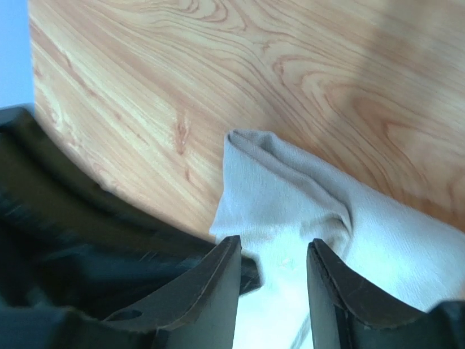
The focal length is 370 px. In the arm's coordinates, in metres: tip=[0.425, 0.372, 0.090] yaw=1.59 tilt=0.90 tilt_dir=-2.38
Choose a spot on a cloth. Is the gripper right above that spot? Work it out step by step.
Cloth: at (291, 201)
Spot straight below the gripper: (340, 214)
Offset right in the image ≈ -0.028 m
Offset up in the image ≈ 0.004 m
Image right, in the arm's axes = (cos(yaw), sin(yaw)) = (cos(1.59), sin(1.59)) = (-0.019, 1.000)
Image up, in the arm's axes = (-sin(yaw), cos(yaw)) = (-1.000, -0.019)
Move = offset right × image right + offset up × image up = -0.028 × (-0.019, 1.000) + 0.004 × (-1.000, -0.019) = (-0.003, -0.028) m
Target = tip + move = (0.425, 0.372) + (-0.003, -0.028) = (0.422, 0.344) m
Length of the move = √((-0.003)² + (-0.028)²) = 0.028 m
Lined up (within 0.02 m)? 0.028 ≥ 0.02, so no
